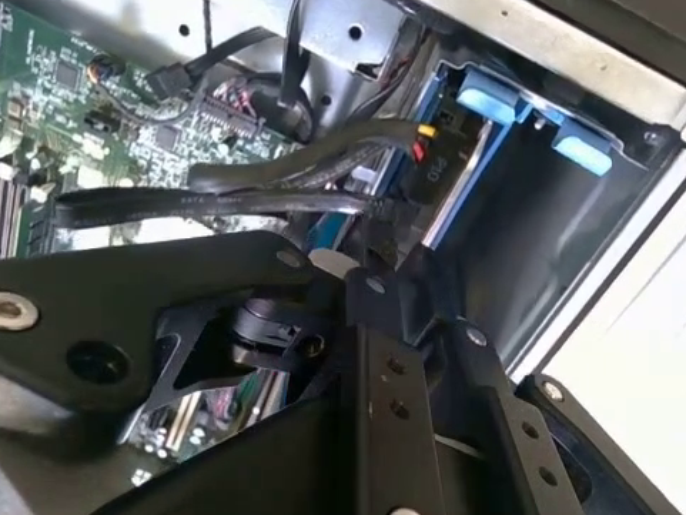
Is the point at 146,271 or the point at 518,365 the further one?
the point at 518,365

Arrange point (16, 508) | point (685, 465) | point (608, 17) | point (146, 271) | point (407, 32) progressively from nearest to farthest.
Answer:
point (16, 508) < point (146, 271) < point (608, 17) < point (407, 32) < point (685, 465)

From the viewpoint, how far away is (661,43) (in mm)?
131

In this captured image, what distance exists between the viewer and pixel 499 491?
7.9 cm

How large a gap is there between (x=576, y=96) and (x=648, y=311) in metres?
0.256

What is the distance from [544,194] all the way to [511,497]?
177 millimetres

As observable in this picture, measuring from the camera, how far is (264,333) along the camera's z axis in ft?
0.357

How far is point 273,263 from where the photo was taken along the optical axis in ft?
0.362

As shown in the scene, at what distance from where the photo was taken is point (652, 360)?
0.365m

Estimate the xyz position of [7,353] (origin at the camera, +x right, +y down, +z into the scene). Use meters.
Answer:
(-0.039, 0.011, 0.067)

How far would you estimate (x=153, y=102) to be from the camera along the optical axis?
31.1 centimetres

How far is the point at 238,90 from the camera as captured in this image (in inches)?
11.64

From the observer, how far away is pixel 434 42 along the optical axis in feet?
0.641

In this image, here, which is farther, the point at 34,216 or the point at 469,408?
the point at 34,216

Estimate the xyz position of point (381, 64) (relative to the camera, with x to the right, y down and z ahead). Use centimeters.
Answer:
(1.4, -7.1, 21.1)

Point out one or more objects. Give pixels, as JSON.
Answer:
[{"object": "black wire connector", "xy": [422, 157]}]

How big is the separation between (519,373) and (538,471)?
106mm

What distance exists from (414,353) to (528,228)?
0.151 meters
